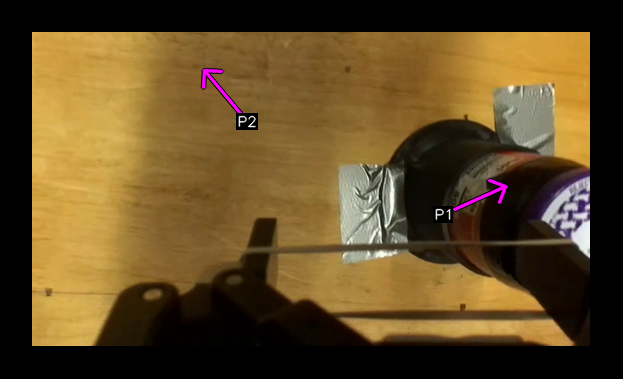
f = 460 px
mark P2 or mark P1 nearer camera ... mark P1
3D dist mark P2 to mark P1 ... 0.190 meters
